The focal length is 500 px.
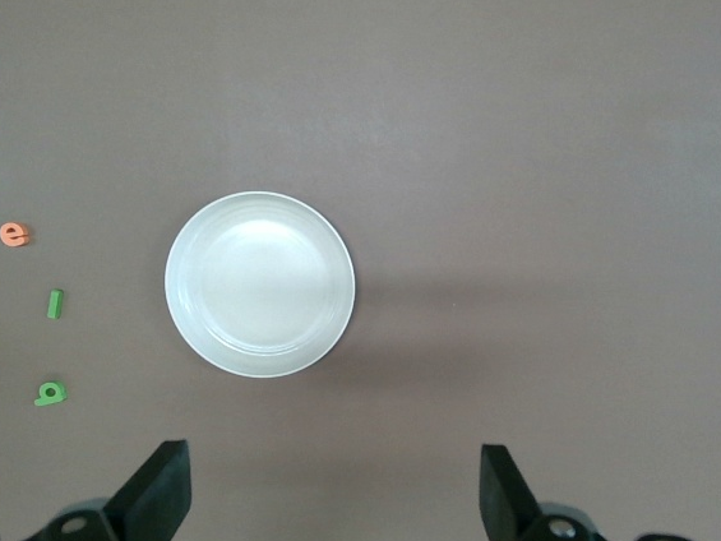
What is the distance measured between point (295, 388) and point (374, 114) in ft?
1.027

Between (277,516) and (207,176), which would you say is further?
(277,516)

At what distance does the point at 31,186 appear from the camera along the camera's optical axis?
53.0 centimetres

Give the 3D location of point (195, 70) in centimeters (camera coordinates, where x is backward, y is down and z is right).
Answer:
(-51.3, -20.6, -17.0)

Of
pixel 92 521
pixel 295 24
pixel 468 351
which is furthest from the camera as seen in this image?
pixel 468 351

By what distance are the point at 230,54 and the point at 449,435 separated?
0.480 meters

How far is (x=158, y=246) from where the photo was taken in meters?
0.539

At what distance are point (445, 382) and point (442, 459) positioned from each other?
0.095 metres

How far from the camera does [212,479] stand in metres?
0.575

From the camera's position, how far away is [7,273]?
54.4 centimetres

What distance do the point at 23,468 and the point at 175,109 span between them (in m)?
0.449

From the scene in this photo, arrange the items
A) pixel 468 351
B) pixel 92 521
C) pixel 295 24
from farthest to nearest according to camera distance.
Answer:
pixel 468 351
pixel 295 24
pixel 92 521

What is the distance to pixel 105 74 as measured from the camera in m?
0.514

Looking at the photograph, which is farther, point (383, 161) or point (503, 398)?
point (503, 398)

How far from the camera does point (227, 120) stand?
0.520 metres

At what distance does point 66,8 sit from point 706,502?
35.39 inches

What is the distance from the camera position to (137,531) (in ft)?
0.384

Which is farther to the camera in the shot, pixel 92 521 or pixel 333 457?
pixel 333 457

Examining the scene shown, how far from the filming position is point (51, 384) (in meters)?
0.556

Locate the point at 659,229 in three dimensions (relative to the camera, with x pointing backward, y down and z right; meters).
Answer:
(-0.532, -0.046, 0.329)

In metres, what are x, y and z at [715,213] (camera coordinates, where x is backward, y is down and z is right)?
(-0.530, -0.063, 0.390)

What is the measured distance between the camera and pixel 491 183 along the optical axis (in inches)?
20.75

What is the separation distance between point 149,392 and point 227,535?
0.196 meters
